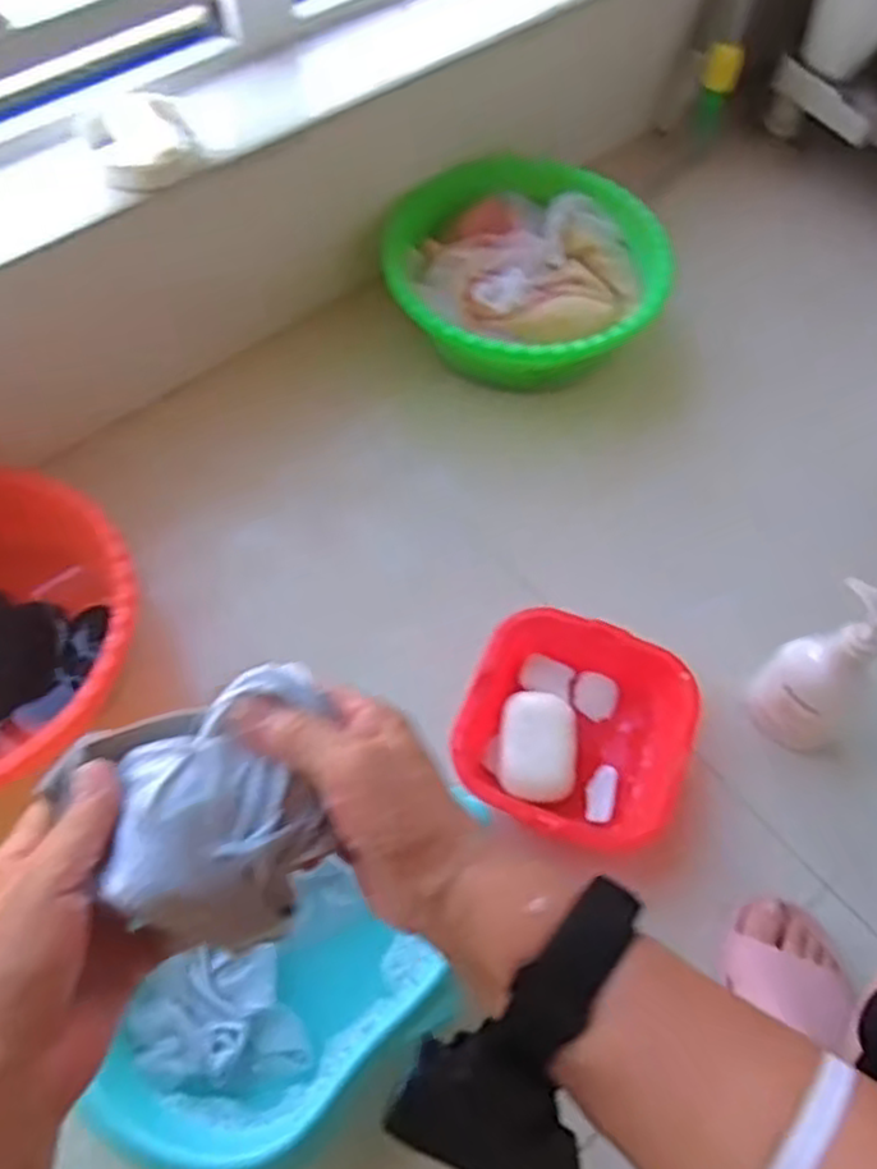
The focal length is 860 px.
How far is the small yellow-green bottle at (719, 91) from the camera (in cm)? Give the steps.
Edges: (729, 41), (707, 134)
True size ≈ 12.6 cm
Size in the image = √((729 − 707)² + (134 − 41)²) = 96 px
Depth = focal length × true size ÷ size in the image = 860 × 12.6 ÷ 96 = 112.9 cm
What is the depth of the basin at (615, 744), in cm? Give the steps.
Edges: (467, 689), (685, 780)
True size ≈ 20.4 cm
Size in the image = √((685 − 467)² + (780 − 689)²) = 236 px
Depth = focal length × true size ÷ size in the image = 860 × 20.4 ÷ 236 = 74.3 cm
